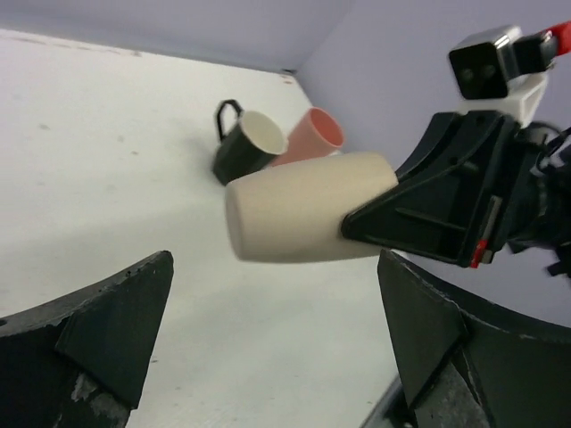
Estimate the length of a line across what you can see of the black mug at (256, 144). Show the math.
Actual size ≈ 9.7 cm
Endpoints: (221, 141), (286, 147)
Size in pixels = sqrt((286 - 221)^2 + (147 - 141)^2) = 65 px
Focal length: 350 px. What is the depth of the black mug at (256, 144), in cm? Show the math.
Distance = focal length * actual size / size in pixels = 350 * 9.7 / 65 = 52.2 cm
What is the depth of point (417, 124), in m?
0.807
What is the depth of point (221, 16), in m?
0.661
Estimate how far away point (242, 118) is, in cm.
49.4
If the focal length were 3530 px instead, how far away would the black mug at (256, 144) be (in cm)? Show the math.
Distance = focal length * actual size / size in pixels = 3530 * 9.7 / 65 = 526.8 cm
